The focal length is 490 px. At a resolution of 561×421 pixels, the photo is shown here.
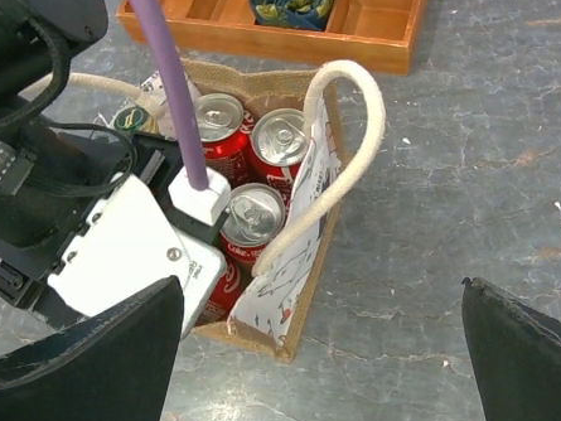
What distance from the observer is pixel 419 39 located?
0.554 meters

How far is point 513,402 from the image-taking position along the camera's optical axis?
0.103 m

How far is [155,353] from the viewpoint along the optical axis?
0.417 feet

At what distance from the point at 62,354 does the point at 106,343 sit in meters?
0.010

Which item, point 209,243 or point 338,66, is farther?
point 338,66

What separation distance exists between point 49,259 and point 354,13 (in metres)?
0.469

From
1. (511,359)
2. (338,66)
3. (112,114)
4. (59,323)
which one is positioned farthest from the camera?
(112,114)

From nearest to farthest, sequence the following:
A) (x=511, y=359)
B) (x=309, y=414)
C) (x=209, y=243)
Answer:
1. (x=511, y=359)
2. (x=209, y=243)
3. (x=309, y=414)

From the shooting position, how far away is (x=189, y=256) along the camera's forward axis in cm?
19.8

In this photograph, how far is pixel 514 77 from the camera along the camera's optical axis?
1.669 feet

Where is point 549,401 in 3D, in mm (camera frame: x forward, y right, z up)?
(86, 51, -36)

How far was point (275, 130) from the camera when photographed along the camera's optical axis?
408 millimetres

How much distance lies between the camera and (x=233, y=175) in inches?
17.32

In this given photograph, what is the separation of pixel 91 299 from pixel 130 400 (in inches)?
3.71

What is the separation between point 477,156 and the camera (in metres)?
0.484

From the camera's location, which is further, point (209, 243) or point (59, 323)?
point (59, 323)

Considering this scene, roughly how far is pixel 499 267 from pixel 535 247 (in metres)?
0.039

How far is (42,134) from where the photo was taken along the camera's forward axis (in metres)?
0.231

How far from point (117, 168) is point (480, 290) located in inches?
6.99

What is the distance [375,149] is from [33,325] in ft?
1.412

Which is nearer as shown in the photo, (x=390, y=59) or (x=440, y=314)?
(x=440, y=314)

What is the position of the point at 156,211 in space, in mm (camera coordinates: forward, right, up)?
(194, -47, 0)

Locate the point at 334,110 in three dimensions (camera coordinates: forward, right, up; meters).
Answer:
(0.414, 0.046, 0.083)
